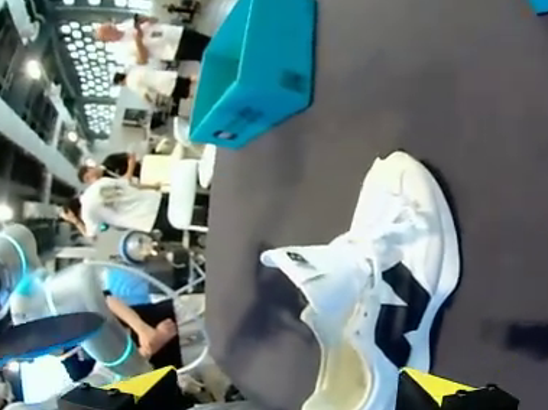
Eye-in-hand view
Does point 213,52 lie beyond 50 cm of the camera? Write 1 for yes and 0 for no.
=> 1
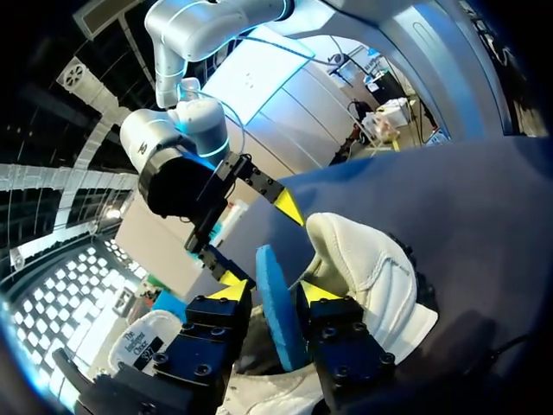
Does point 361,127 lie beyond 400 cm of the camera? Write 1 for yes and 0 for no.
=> 0
